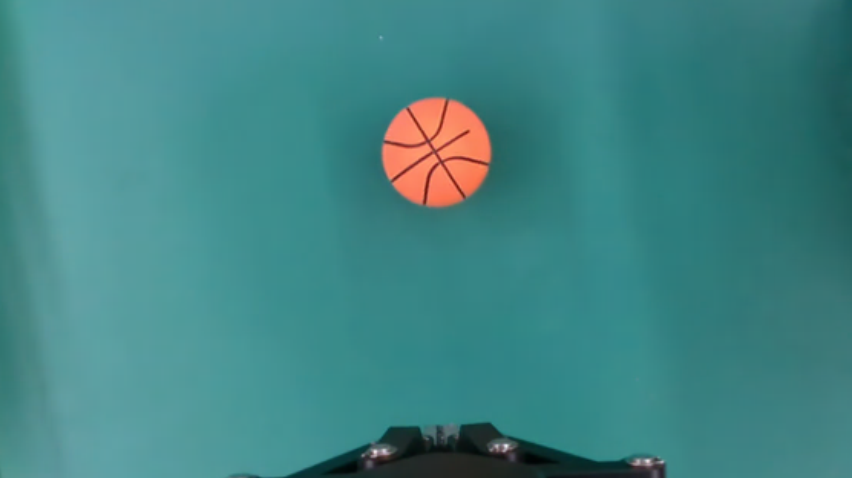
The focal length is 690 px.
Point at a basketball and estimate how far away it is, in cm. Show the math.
Pixel: (437, 141)
Edges: (436, 98), (436, 206)
Size in pixels = 206 - 98 = 108 px
True size ~ 5.8 cm
Depth = focal length * true size / size in pixels = 690 * 5.8 / 108 = 37.1 cm
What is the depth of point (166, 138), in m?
0.424
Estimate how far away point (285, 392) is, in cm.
44.1
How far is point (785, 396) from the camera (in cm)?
43.0
